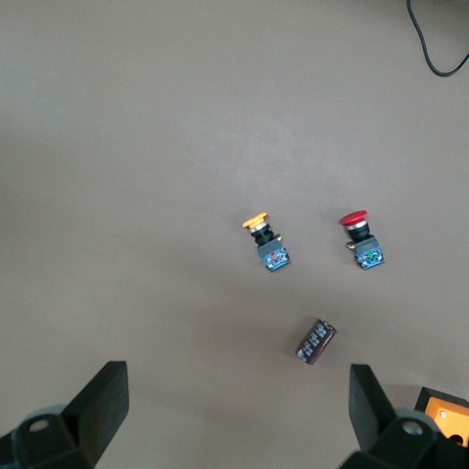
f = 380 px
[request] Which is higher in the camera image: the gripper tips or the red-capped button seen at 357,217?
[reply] the red-capped button seen at 357,217
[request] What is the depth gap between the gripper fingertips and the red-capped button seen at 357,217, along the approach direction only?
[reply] 14.2 inches
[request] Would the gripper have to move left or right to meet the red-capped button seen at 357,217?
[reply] right
